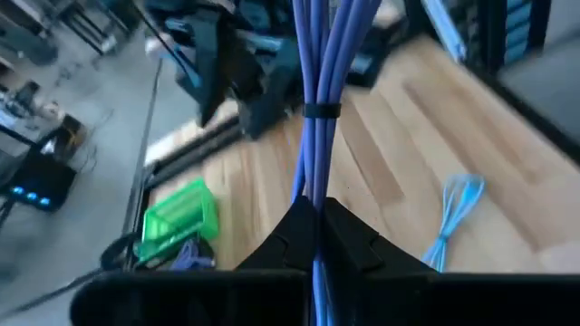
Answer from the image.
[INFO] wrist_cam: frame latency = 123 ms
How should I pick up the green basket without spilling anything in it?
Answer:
Keep it level and lift gently
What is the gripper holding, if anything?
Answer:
It is holding a bundle of bluish-purple cables.
How far back from the lens is the wooden bench at (381, 154)?
Answer:
18.9 inches
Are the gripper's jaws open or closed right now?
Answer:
The gripper's jaws are closed.
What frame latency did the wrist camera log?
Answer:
123 ms
